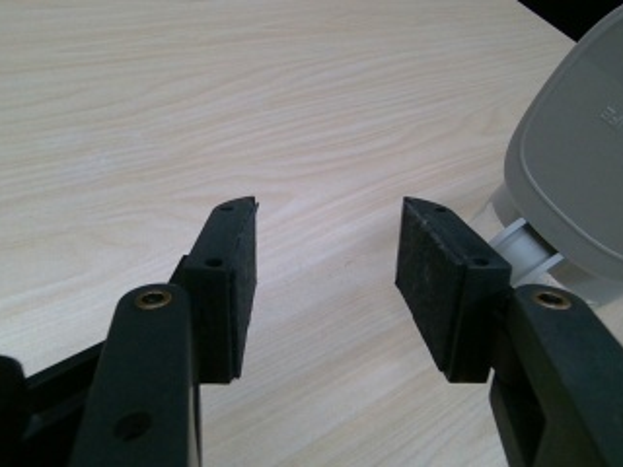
Question: From the camera's point of view, which is nearer: the surface at x=374, y=423 or the surface at x=585, y=57?
Answer: surface at x=585, y=57

Question: Between the surface at x=69, y=113 and the surface at x=374, y=423, how far is it (cm)? Leave out the unit.
Answer: 26.2

Question: What depth would a depth sensor at the camera report for the surface at x=69, y=113 (cm)? Leave out the unit.
Answer: 27.0

Question: Tell me how far into the scene the surface at x=526, y=248 sits, measured from the camera. Answer in cm. Leave out the unit.
Answer: 17.1

